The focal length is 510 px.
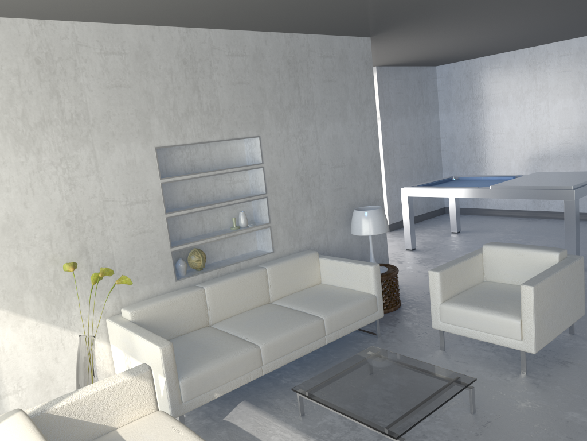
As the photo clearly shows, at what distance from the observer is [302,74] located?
4435 millimetres

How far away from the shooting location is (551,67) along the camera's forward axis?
23.4 feet

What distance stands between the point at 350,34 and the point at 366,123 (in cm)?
84

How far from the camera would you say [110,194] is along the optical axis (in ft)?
11.1

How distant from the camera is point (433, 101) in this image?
8.49 meters

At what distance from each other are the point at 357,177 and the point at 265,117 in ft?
4.04

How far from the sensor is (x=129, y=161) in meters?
3.47

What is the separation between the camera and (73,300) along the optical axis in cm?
328

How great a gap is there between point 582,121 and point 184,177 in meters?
5.85

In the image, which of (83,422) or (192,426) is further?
(192,426)

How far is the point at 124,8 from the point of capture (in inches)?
119

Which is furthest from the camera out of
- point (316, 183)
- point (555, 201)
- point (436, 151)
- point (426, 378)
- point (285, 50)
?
point (436, 151)

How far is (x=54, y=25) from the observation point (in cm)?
312

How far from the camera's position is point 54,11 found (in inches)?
115

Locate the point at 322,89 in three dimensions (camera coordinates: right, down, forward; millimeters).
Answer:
(262, -1185, 4601)

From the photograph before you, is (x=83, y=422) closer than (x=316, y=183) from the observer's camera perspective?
Yes

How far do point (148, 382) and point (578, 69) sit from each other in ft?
22.8

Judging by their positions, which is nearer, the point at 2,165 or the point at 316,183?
the point at 2,165

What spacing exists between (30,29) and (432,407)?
10.3 ft

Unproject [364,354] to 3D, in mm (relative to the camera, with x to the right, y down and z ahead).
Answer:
(465, 876, 3342)

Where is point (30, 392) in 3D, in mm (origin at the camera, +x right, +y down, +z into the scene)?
(-1625, 1061, 3142)

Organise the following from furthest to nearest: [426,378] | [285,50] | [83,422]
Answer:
[285,50], [426,378], [83,422]

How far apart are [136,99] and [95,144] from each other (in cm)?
43
